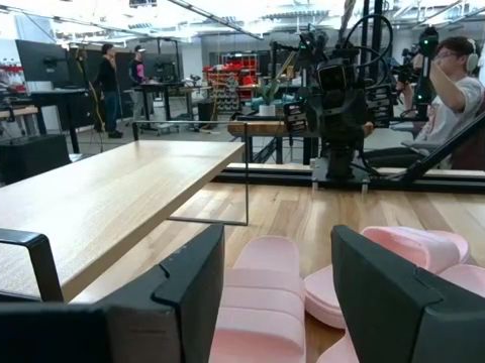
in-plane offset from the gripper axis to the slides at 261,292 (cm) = left: 0.3 and down: 15.0
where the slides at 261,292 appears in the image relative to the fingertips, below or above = below
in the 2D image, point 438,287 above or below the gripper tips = below
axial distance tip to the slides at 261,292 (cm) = 16.3
